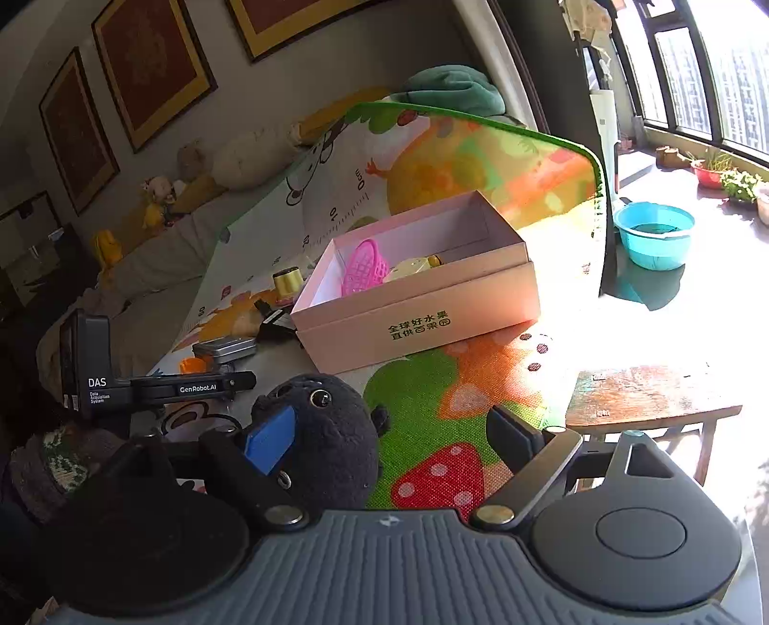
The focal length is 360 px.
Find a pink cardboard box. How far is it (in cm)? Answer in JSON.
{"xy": [484, 287], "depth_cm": 26.9}
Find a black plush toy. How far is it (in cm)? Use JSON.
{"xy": [329, 467], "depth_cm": 12.6}
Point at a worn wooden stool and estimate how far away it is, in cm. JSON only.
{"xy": [637, 398], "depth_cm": 49.1}
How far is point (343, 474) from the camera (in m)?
0.126
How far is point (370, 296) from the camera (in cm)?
28.0
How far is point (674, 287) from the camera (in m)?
0.976
